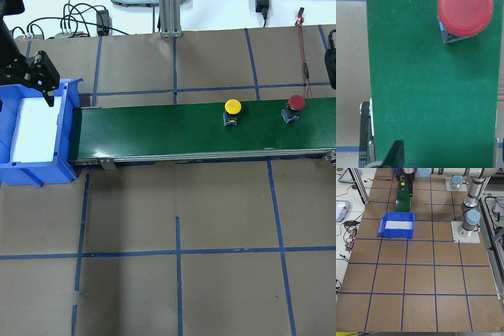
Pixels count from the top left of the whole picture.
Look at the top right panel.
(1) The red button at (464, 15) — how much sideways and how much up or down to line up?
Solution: right: 0.7 cm and up: 11.4 cm
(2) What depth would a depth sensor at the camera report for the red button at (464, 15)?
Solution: 12.6 cm
